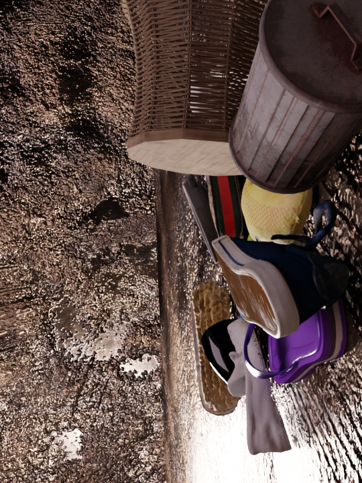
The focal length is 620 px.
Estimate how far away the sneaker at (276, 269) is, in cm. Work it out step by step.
Edges: (214, 251), (336, 210)
Actual size parallel to the image plane ≈ 15.2 cm
Size in pixels = √((336 − 214)² + (251 − 210)²) = 129 px
Distance from the camera = focal length × actual size / size in pixels = 620 × 15.2 / 129 = 73.1 cm
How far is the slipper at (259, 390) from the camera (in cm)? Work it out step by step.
Edges: (230, 323), (273, 451)
Actual size parallel to the image plane ≈ 21.0 cm
Size in pixels = √((273 − 230)² + (451 − 323)²) = 135 px
Distance from the camera = focal length × actual size / size in pixels = 620 × 21.0 / 135 = 96.4 cm
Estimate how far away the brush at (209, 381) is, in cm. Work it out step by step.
Edges: (208, 279), (220, 415)
Actual size parallel to the image plane ≈ 27.3 cm
Size in pixels = √((220 − 208)² + (415 − 279)²) = 137 px
Distance from the camera = focal length × actual size / size in pixels = 620 × 27.3 / 137 = 123.5 cm
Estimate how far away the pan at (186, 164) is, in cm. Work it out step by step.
Edges: (208, 102), (208, 252)
Actual size parallel to the image plane ≈ 29.9 cm
Size in pixels = 252 − 102 = 150 px
Distance from the camera = focal length × actual size / size in pixels = 620 × 29.9 / 150 = 123.6 cm
